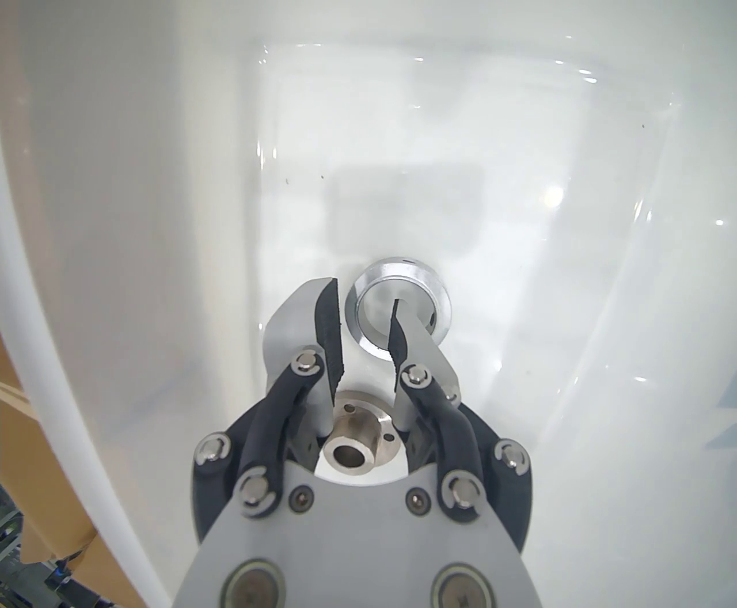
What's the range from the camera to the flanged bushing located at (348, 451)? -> 15.5cm
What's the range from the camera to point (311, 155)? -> 12.3cm
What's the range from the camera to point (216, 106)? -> 12.3cm
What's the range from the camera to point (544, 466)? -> 15.9cm
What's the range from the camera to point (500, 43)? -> 9.6cm
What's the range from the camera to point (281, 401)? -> 7.9cm
